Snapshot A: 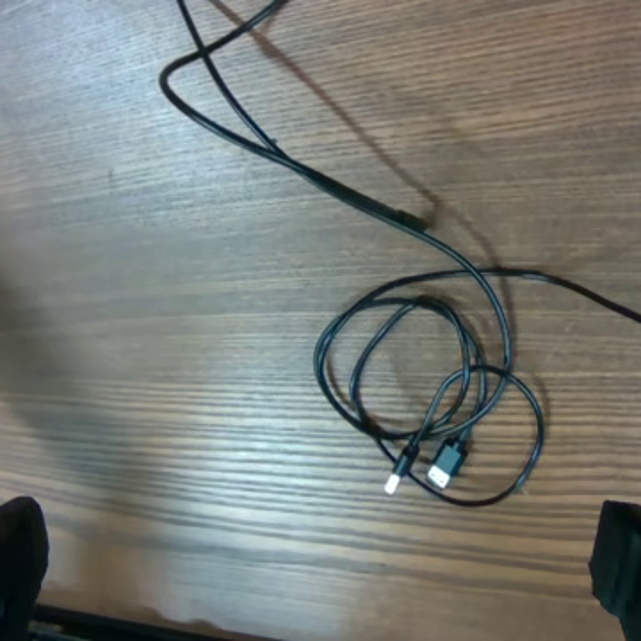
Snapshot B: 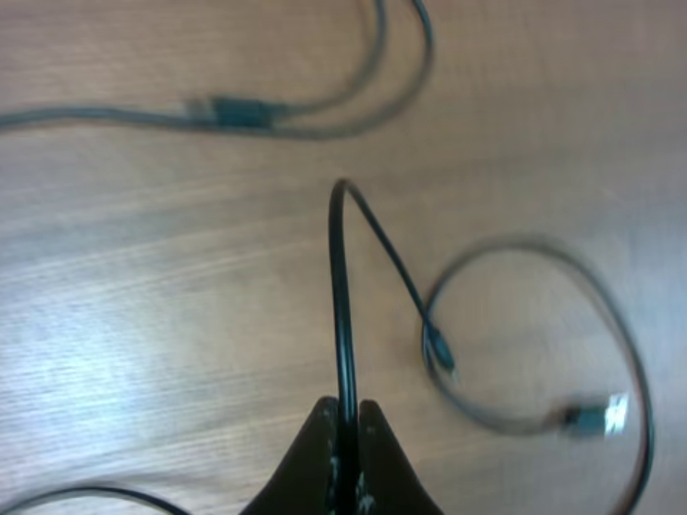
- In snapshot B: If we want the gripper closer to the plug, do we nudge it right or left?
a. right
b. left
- a
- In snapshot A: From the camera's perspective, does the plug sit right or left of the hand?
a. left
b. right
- b
